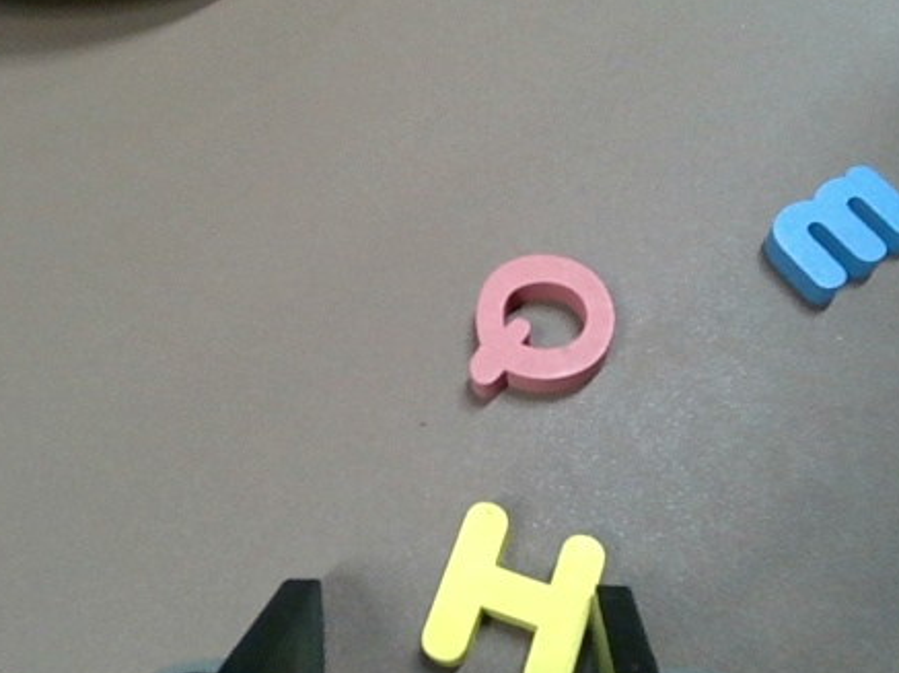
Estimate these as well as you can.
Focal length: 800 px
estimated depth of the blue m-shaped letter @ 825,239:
0.195 meters.
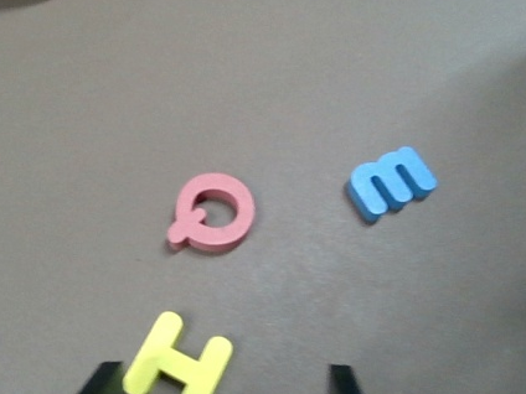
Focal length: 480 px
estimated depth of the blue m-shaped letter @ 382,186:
0.210 meters.
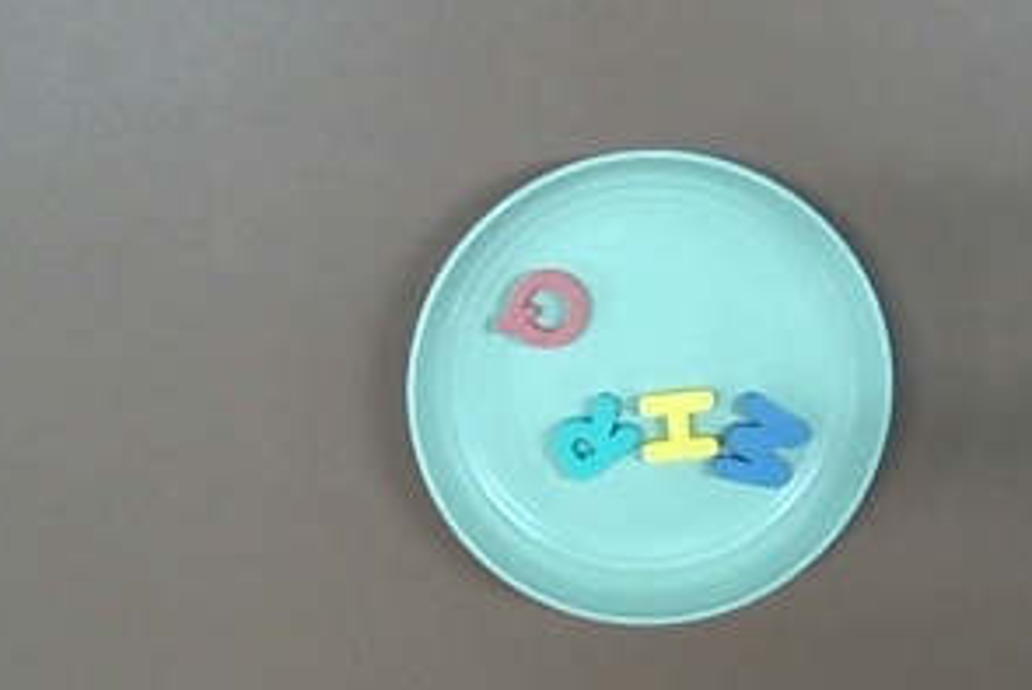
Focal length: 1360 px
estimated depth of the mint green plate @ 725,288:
0.571 meters.
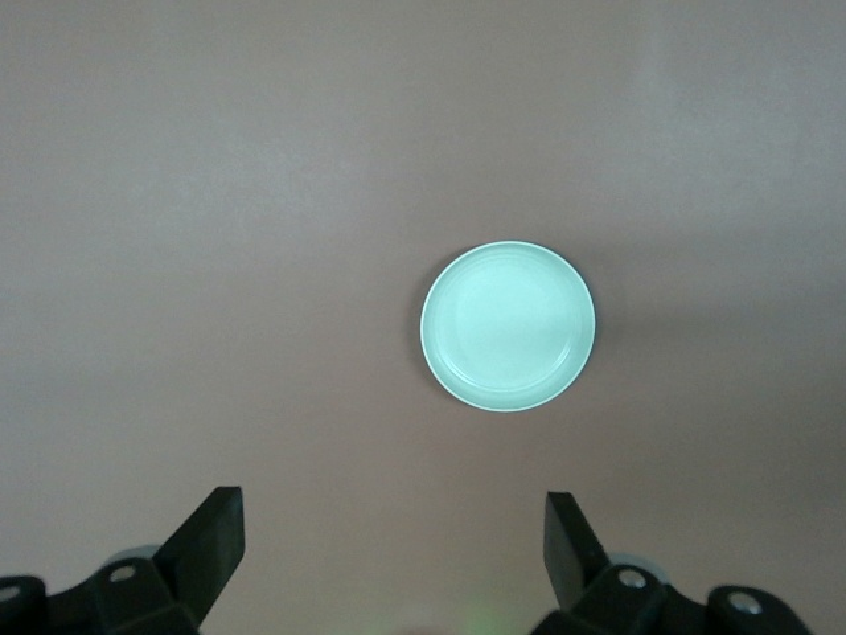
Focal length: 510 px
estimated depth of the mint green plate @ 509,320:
0.604 meters.
